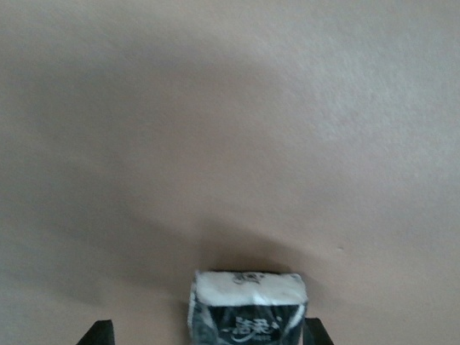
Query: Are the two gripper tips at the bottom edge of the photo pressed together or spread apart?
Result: Spread apart
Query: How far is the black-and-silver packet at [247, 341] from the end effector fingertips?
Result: 2.6 centimetres
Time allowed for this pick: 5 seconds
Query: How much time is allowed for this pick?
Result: The time allowed for this pick is 5 seconds.
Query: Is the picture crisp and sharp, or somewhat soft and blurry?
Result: Somewhat soft and blurry
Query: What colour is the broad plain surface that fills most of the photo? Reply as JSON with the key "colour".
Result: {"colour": "beige"}
